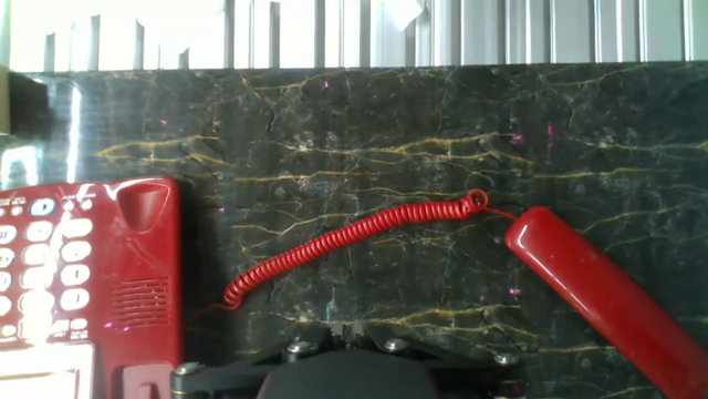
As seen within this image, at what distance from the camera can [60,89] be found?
1.443 ft

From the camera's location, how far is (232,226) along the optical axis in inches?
17.01

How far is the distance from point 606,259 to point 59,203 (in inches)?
17.34

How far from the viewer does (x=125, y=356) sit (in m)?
0.383

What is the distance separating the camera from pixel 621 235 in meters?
0.428

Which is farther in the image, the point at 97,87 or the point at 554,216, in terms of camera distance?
the point at 97,87

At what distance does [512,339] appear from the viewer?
0.424m

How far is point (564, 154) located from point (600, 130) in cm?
3.7

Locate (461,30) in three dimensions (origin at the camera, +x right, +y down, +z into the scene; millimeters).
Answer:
(92, -144, 440)

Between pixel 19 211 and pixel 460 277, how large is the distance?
1.203 ft

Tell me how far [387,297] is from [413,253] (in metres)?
0.044

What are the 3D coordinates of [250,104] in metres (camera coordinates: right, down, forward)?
(-0.093, -0.079, 0.438)

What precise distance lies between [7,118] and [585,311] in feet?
1.670

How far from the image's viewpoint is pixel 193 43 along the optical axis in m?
0.442

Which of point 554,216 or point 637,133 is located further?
point 637,133

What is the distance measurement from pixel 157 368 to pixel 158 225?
4.32 inches

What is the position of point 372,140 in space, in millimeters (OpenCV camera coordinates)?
(13, -47, 435)

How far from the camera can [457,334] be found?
42.5 centimetres

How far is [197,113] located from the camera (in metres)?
0.438

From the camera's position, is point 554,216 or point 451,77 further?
point 451,77

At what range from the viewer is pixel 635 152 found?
0.431 metres
